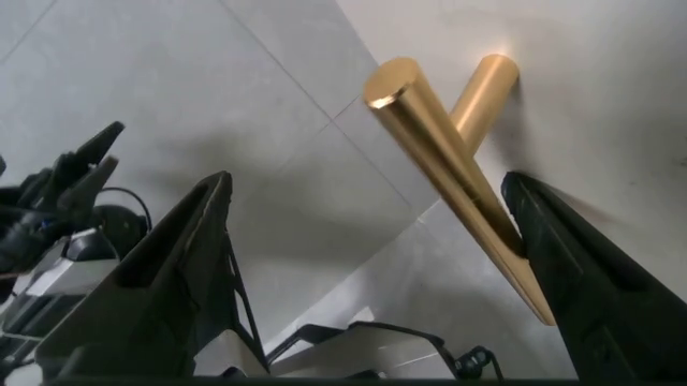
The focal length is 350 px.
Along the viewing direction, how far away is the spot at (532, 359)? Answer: 0.636 metres
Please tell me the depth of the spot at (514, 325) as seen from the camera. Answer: 0.681 metres
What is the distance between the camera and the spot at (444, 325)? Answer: 0.775 metres
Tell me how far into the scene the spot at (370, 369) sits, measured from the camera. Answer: 0.687 metres
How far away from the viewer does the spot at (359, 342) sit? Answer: 0.730 metres
